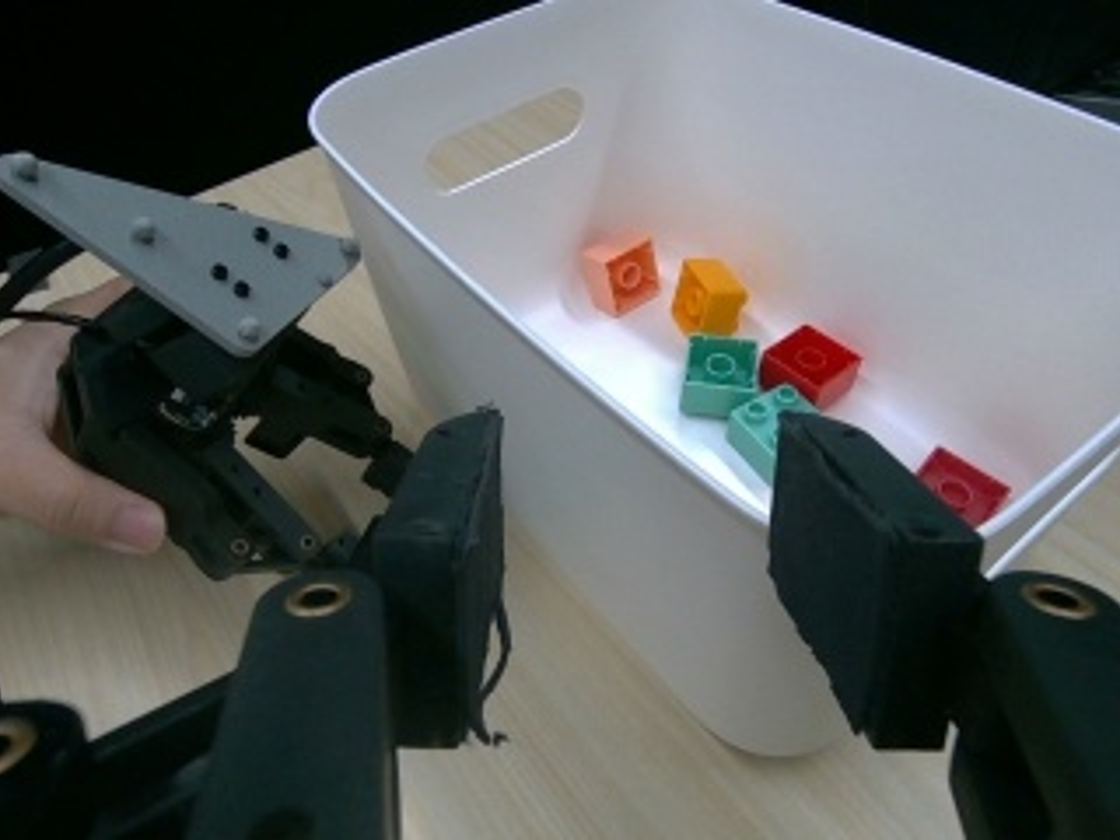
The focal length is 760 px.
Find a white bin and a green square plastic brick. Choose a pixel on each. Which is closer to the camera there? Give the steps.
White bin: pixel (1002, 243), depth ≈ 26.3 cm
Green square plastic brick: pixel (719, 379), depth ≈ 33.4 cm
Comparison: 26.3 < 33.4
Answer: white bin
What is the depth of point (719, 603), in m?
0.187
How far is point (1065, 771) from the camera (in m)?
0.052
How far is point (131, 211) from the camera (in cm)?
19.7
